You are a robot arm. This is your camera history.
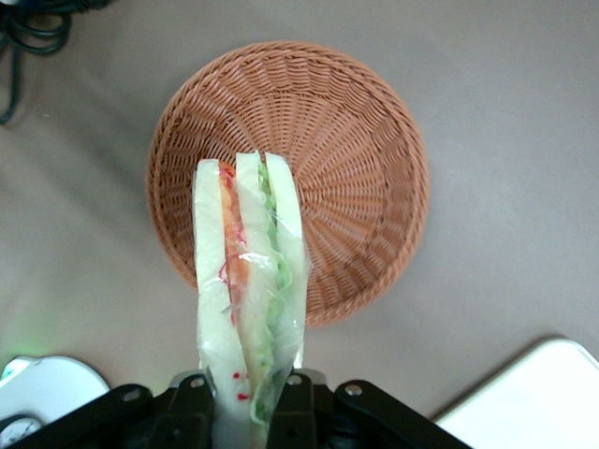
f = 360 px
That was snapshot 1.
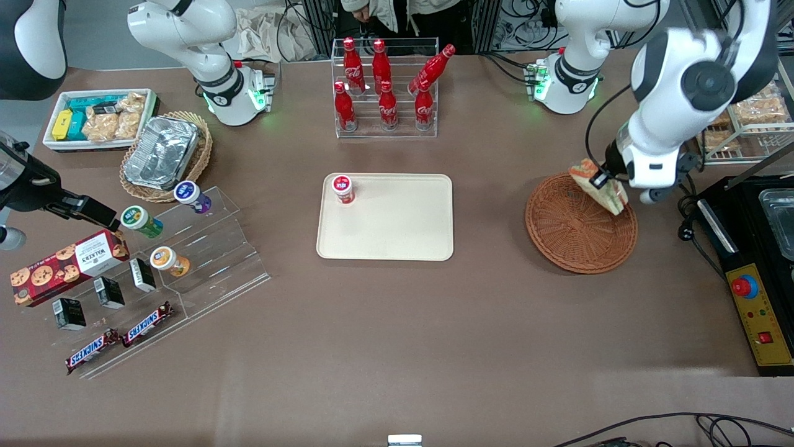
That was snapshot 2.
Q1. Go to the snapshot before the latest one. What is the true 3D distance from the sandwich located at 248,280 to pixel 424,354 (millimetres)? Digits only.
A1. 369

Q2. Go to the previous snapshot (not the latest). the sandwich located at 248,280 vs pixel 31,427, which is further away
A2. pixel 31,427

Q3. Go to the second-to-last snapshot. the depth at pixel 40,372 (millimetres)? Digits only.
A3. 500

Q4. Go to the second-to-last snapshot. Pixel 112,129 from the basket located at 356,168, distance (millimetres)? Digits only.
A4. 293

